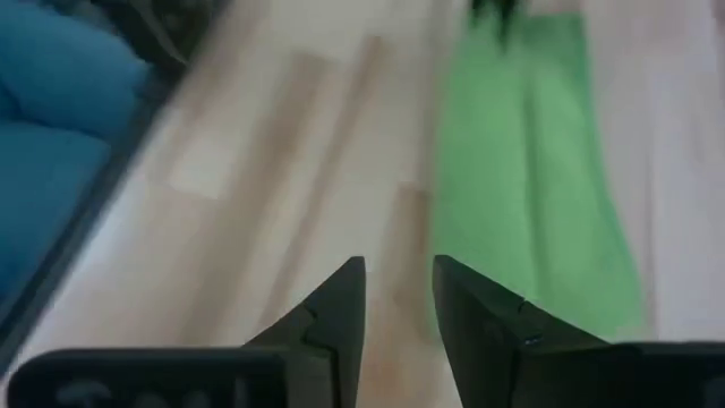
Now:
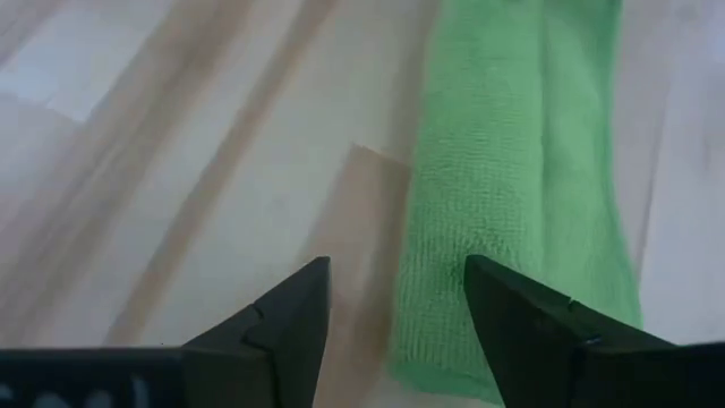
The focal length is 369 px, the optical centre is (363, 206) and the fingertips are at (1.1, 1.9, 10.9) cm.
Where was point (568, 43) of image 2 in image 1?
[549, 79]
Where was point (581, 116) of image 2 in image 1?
[567, 134]
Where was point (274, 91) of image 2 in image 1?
[338, 156]
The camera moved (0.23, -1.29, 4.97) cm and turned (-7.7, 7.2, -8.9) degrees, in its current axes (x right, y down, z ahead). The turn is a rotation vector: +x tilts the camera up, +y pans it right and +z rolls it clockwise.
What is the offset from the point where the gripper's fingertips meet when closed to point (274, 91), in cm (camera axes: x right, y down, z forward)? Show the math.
In image 1: (338, 156)
Lens distortion: small
Corrected for the turn = (338, 156) rotated by (7.7, -7.2, 8.9) degrees = (302, 96)
Disparity in x = 302 - 274 = 28 px
Pixels from centre = 302 - 363 = -61 px
Depth = (focal length × move right - pixels from centre × move ahead) / disparity = (369 × 0.23 - (-61) × 4.97) / 28 = (84.87 - (-303.17)) / 28 = 388.04 / 28 = 13.9 cm
Right of the camera = (x - centre x) × depth / focal length = (274 - 363) × 13.9 / 369 = -3.4 cm
Down from the camera = (y - centre y) × depth / focal length = (91 - 206) × 13.9 / 369 = -4.3 cm
From the fingertips = (right, down, depth) - fingertips = (-3.4, -4.3, 13.9) - (1.1, 1.9, 10.9) = (-4.5, -6.2, 3.0) cm
Is that point where the fingertips would close? no
